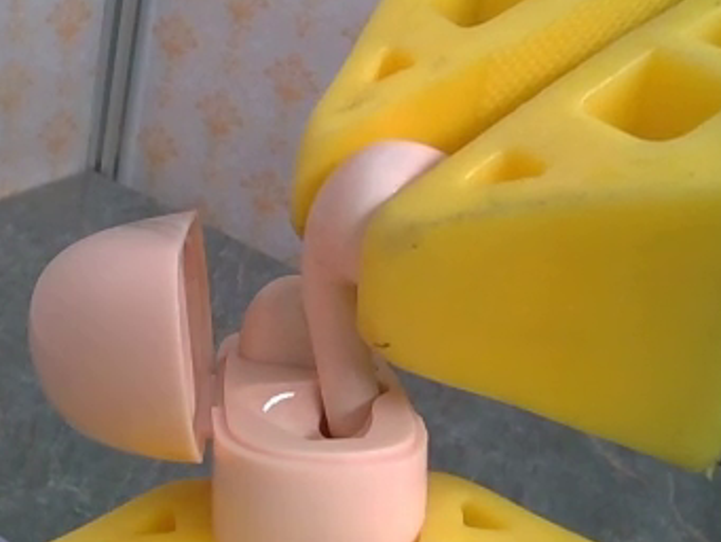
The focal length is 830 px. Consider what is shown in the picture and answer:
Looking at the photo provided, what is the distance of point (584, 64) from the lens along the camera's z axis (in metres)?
0.08

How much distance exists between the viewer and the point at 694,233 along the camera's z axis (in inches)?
2.61

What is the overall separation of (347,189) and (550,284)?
20mm

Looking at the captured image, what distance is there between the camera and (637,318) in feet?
0.23

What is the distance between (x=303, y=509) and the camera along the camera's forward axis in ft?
0.24

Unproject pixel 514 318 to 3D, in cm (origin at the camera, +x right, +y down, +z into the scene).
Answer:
(1.3, 0.4, 7.4)

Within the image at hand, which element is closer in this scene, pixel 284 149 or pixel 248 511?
pixel 248 511

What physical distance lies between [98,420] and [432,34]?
5.1cm

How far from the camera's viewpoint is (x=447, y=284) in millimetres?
73

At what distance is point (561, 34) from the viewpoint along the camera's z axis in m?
0.09

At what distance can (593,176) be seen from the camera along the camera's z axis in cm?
6.8

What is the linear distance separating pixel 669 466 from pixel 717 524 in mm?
57

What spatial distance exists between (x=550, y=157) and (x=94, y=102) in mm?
878

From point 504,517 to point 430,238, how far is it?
0.03m

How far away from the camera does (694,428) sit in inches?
3.06

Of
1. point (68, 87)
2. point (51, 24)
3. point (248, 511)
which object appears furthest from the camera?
point (68, 87)

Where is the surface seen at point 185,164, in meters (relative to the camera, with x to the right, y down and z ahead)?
(-0.191, -0.116, 0.888)

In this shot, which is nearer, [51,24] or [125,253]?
[125,253]

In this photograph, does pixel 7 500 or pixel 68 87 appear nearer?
pixel 7 500

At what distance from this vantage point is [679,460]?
0.265ft

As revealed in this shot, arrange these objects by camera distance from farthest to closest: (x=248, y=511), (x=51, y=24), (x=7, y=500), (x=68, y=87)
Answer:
(x=68, y=87), (x=51, y=24), (x=7, y=500), (x=248, y=511)

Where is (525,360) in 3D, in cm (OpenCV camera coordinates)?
(1.5, 0.8, 7.7)

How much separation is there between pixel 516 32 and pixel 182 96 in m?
0.82
